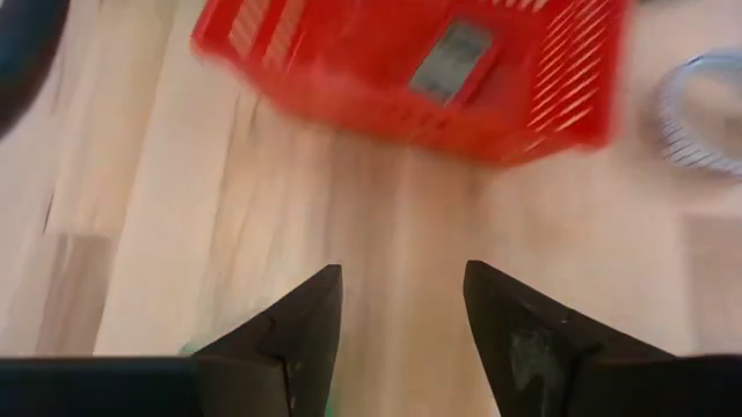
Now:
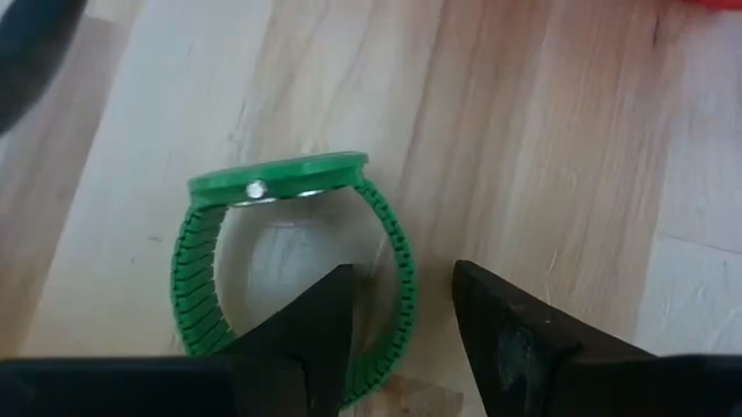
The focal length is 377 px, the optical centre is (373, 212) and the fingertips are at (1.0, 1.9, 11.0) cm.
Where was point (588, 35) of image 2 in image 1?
[426, 195]
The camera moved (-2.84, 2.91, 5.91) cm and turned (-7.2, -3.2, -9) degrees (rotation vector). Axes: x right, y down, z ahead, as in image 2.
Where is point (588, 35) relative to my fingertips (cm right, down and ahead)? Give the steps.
Match in image 1: (426, 195)
Lens distortion: small
Without the rotation = (426, 195) rotated by (7.2, 3.2, 9) degrees = (454, 157)
Parallax in x = 454 - 588 = -134 px
Pixels from centre = 454 - 373 = 81 px
Depth = (focal length * move right - pixels from centre * move ahead) / parallax = (377 * (-2.84) - 81 * 5.91) / (-134) = (-1070.68 - 478.71) / (-134) = -1549.39 / (-134) = 11.6 cm
Right of the camera = (x - centre x) * depth / focal length = (588 - 373) * 11.6 / 377 = 6.6 cm
Down from the camera = (y - centre y) * depth / focal length = (35 - 212) * 11.6 / 377 = -5.4 cm
Offset = (right, down, depth) - fingertips = (6.6, -5.4, 11.6) - (1.0, 1.9, 11.0) = (5.6, -7.3, 0.6) cm
Would the fingertips close on that exact spot? no
